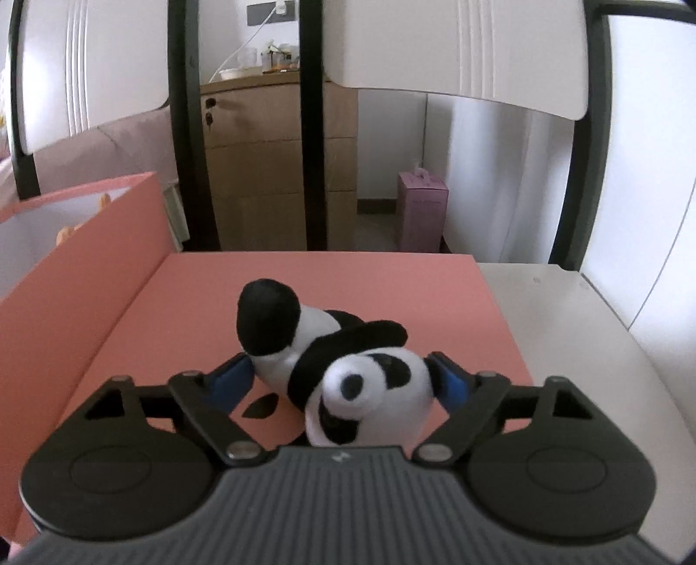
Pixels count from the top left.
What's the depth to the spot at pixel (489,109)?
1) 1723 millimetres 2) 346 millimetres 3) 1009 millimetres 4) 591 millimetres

4

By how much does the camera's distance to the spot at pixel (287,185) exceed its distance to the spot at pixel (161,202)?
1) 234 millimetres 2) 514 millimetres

2

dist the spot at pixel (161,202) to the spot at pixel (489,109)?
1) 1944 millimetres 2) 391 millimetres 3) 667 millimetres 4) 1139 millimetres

3

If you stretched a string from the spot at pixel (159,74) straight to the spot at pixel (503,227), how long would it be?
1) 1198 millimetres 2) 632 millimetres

2

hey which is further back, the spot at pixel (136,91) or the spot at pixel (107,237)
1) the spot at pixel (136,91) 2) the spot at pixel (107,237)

1

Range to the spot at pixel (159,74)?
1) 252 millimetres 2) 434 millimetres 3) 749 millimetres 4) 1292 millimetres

1

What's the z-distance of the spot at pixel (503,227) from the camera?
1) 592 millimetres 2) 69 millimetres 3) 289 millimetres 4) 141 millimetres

1

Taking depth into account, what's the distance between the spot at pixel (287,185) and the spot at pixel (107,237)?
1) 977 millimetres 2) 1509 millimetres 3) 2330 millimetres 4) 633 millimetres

4

